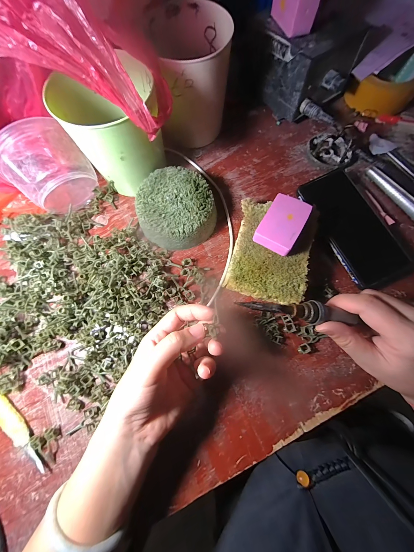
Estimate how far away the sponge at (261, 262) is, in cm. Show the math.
Endpoints: (271, 202), (252, 298)
True span ≈ 12.5 cm
Apparent span = √((271 - 252)² + (298 - 202)²) = 98 px
Focal length ≈ 210 px
Depth = focal length · true span / apparent span = 210 · 12.5 / 98 = 26.8 cm
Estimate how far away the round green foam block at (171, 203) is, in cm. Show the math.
Endpoints: (175, 166), (175, 250)
True span ≈ 11.5 cm
Apparent span = 250 - 166 = 84 px
Depth = focal length · true span / apparent span = 210 · 11.5 / 84 = 28.8 cm
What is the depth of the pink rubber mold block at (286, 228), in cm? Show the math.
Endpoints: (296, 198), (269, 250)
True span ≈ 6.8 cm
Apparent span = √((296 - 269)² + (250 - 198)²) = 59 px
Depth = focal length · true span / apparent span = 210 · 6.8 / 59 = 24.2 cm
